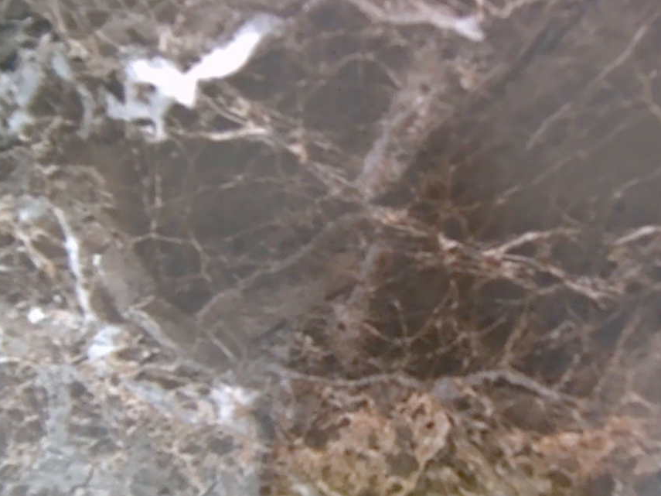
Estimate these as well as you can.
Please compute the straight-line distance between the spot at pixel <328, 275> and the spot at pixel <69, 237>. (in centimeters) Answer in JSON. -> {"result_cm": 5}
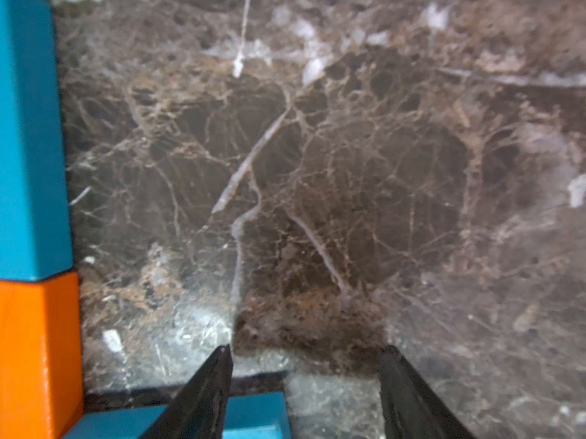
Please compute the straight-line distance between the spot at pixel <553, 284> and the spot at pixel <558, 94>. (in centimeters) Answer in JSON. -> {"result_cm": 6}
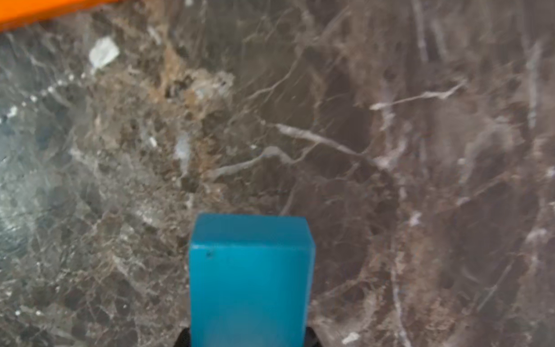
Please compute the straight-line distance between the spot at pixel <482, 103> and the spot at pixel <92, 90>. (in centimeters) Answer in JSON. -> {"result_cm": 19}
